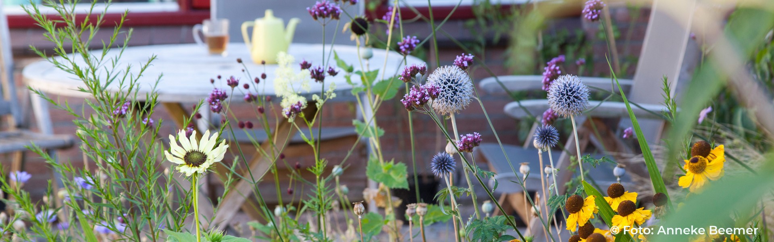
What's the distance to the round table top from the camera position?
7.4 ft or so.
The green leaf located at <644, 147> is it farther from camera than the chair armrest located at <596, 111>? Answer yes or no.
No.
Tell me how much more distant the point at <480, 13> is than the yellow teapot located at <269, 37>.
The point at <480, 13> is 3.5 ft farther back.
